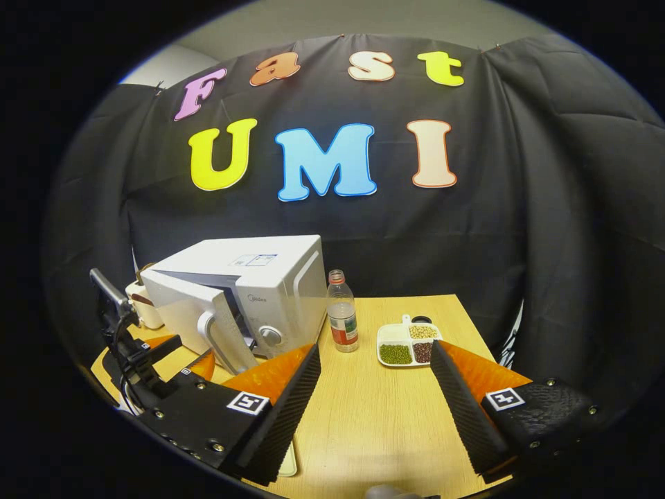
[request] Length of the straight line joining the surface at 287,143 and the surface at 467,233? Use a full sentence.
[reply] Measured point to point, the surface at 287,143 and the surface at 467,233 are 74.0 centimeters apart.
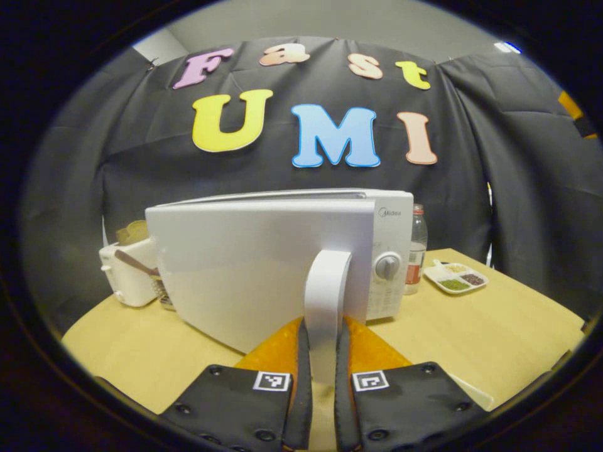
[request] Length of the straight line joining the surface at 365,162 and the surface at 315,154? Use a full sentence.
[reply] Measured point to point, the surface at 365,162 and the surface at 315,154 are 22.3 centimeters apart.
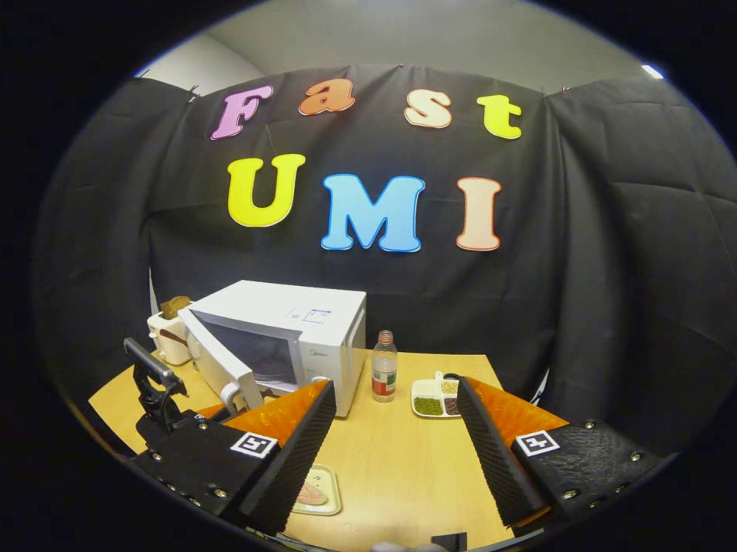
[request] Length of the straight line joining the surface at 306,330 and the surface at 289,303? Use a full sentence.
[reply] Measured point to point, the surface at 306,330 and the surface at 289,303 are 15.0 centimeters apart.
